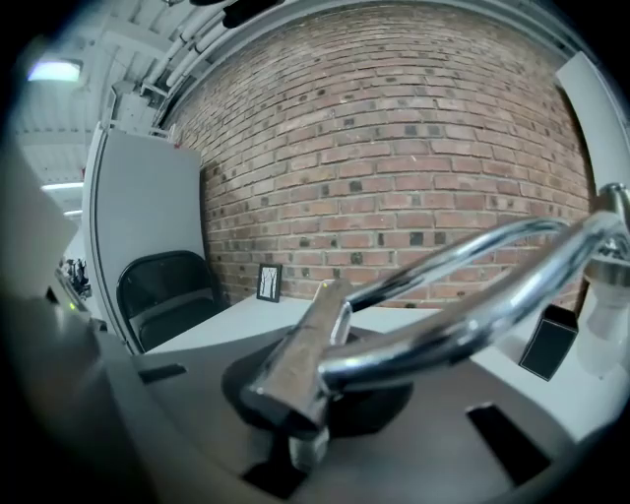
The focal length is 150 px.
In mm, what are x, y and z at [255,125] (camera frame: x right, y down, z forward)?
(-288, -574, 531)

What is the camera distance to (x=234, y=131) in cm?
57.6

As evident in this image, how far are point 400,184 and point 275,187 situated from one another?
446 mm

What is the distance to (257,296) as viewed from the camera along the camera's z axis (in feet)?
1.946

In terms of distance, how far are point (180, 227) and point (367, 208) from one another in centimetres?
80.8

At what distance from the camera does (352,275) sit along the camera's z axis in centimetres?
49.7

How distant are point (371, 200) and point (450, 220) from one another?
256mm

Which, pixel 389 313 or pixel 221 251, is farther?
pixel 221 251

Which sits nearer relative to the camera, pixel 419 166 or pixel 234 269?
pixel 419 166

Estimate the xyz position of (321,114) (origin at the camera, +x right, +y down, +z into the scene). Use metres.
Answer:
(0.011, -0.502, 0.434)

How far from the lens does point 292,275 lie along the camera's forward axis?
0.581 metres

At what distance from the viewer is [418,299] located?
43.0 cm

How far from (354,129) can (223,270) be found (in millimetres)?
887

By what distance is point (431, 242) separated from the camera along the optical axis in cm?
39.3

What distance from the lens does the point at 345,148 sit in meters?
0.433

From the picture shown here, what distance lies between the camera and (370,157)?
41.2 cm

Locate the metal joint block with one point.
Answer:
(300, 359)

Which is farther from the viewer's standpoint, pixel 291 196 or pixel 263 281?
pixel 263 281
